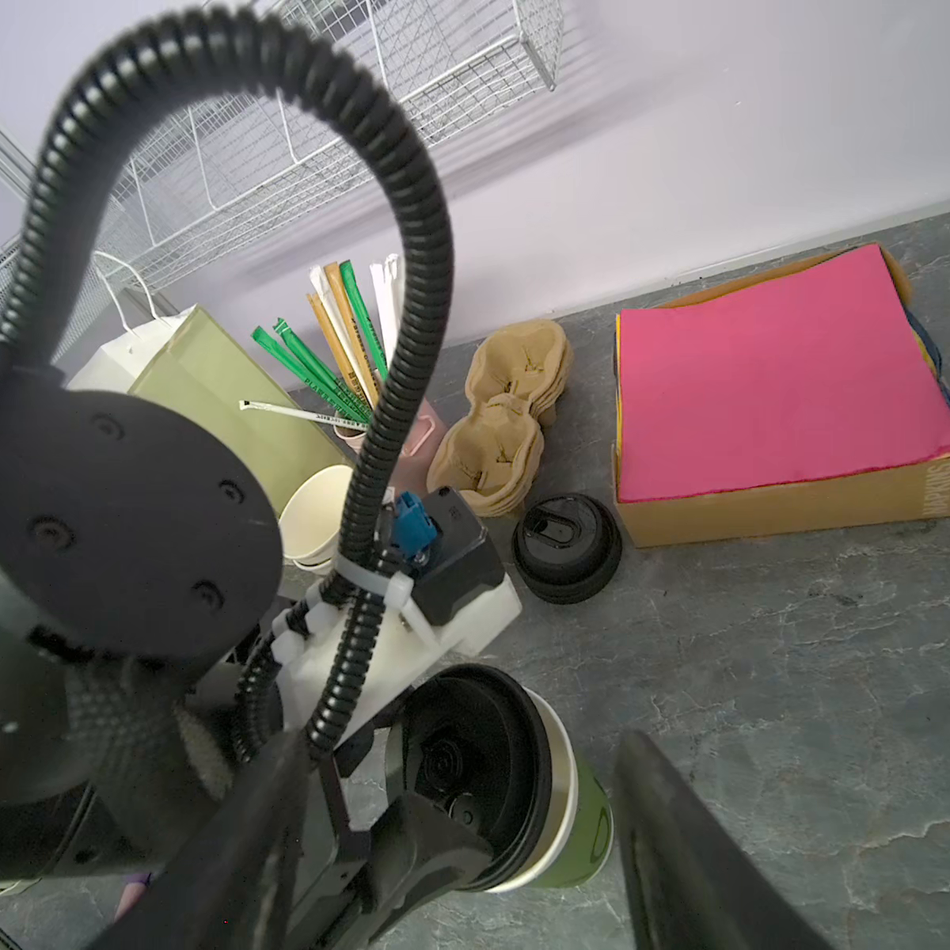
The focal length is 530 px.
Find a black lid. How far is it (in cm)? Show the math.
Pixel: (568, 545)
Opposite edges: (540, 502), (595, 593)
Apparent size = √((595 - 540)² + (593 - 502)²) = 106 px
Real size ≈ 8.2 cm
Distance from the camera = focal length · real size / apparent size = 530 · 8.2 / 106 = 41.0 cm
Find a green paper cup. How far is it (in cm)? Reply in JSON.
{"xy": [573, 845], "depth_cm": 27.6}
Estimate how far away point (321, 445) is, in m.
0.594
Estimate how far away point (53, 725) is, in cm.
9.3
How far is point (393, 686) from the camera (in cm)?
17.1
